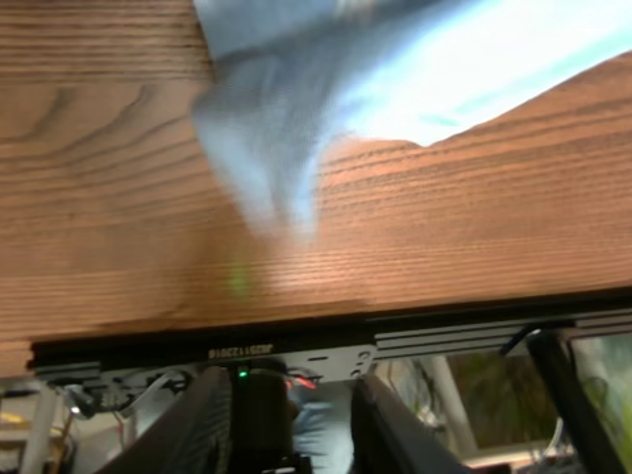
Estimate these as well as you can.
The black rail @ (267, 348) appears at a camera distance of 31 centimeters.
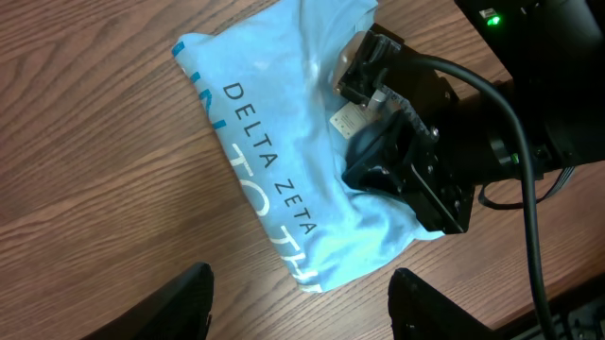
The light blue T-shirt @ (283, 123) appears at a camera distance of 27 centimeters.
